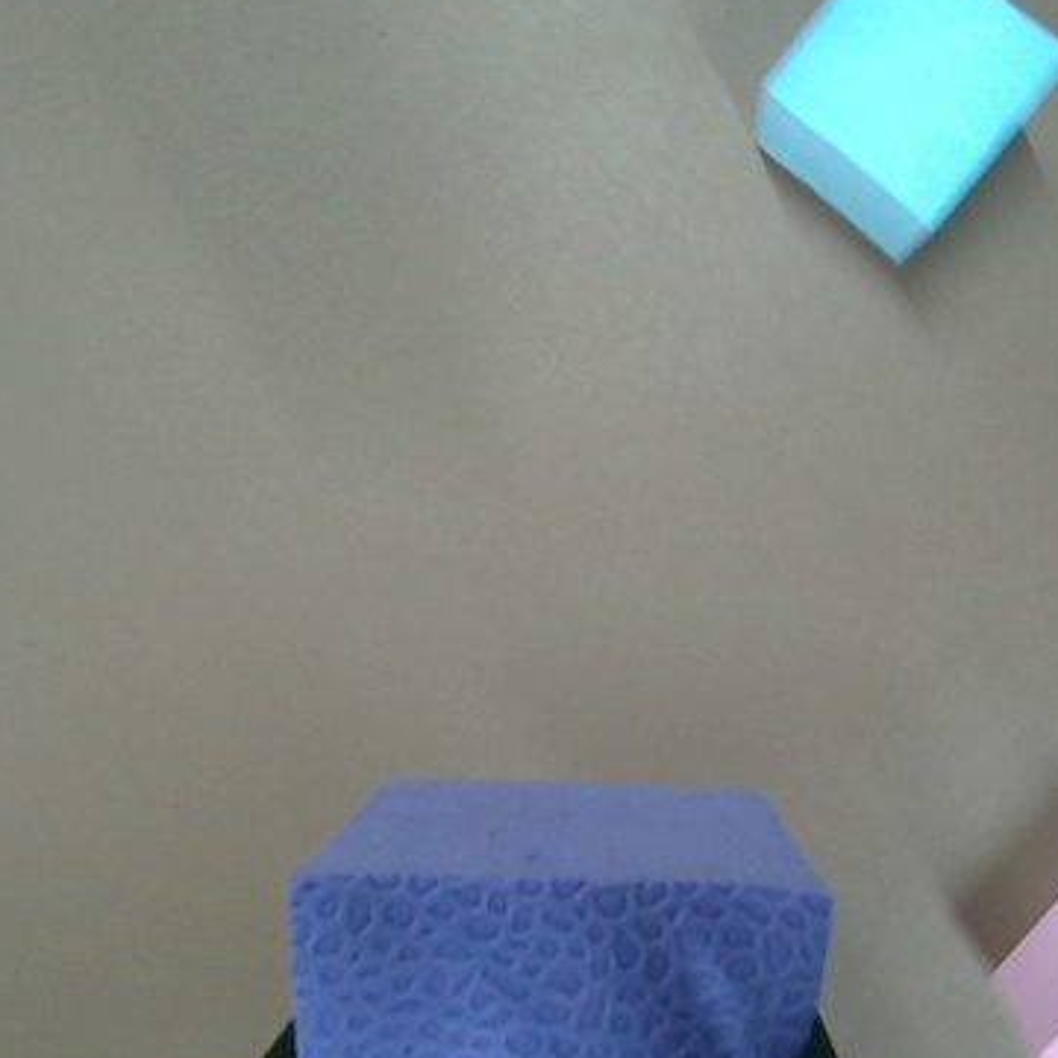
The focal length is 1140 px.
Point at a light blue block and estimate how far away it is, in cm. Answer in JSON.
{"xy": [915, 74], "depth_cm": 31.1}
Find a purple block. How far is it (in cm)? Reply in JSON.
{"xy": [556, 980], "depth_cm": 12.6}
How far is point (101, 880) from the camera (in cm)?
43.0
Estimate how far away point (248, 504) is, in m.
0.402
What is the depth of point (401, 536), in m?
0.400
